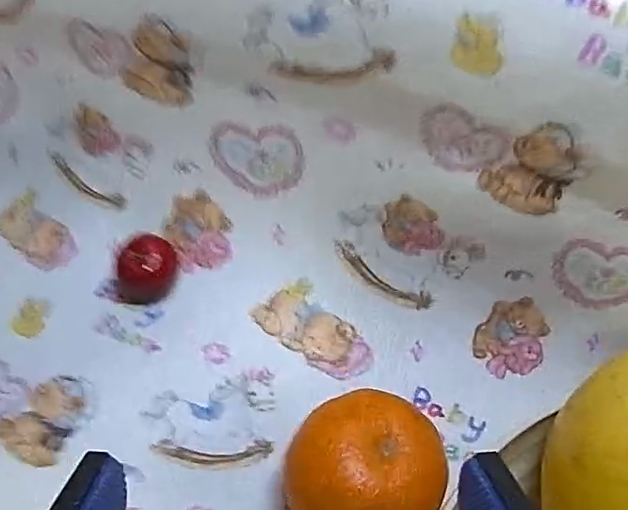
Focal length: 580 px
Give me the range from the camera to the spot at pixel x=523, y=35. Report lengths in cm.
Close to 14.9 cm.
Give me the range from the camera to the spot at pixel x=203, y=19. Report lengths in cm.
Close to 17.3 cm.
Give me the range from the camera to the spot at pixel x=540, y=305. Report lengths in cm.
Close to 21.0 cm.
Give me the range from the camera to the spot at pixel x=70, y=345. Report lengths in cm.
Close to 20.9 cm.
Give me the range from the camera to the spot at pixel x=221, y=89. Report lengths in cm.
Close to 19.4 cm.
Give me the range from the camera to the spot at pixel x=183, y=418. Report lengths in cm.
Close to 19.5 cm.
